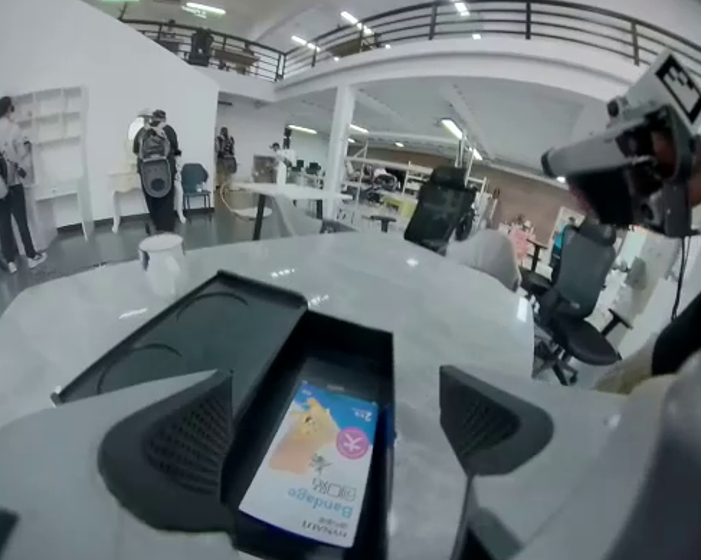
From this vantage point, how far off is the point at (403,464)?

About 18.4 cm

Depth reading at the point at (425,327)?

About 39.1 cm

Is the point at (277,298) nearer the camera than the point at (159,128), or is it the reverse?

The point at (277,298)

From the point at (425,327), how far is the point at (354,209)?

About 368.7 cm

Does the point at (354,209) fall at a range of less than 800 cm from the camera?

Yes

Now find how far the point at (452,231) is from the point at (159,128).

About 327.0 cm

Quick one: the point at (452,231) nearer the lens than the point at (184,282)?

No

